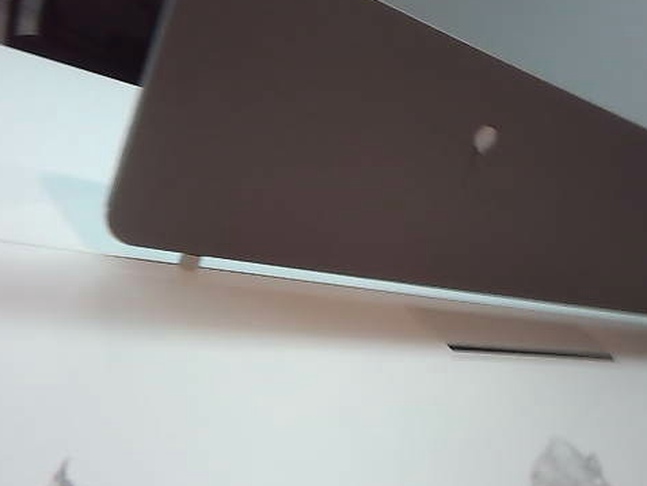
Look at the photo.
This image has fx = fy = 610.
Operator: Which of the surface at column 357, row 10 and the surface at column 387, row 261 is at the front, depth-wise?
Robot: The surface at column 357, row 10
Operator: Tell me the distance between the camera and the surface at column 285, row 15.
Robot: 0.589 m
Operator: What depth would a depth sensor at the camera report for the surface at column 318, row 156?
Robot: 0.684 m
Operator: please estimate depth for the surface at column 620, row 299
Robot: 1.096 m
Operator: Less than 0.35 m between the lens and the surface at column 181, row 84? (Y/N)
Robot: N
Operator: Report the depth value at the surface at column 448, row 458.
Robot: 0.572 m
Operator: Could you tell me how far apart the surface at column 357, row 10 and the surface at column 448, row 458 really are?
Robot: 0.442 m
